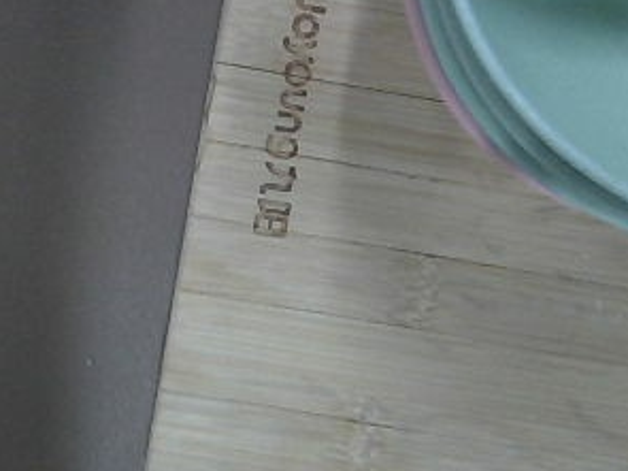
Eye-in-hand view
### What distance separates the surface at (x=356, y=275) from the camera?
About 29.5 cm.

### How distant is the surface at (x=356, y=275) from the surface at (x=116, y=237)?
About 7.4 cm.

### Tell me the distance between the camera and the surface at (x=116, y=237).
About 30.1 cm.

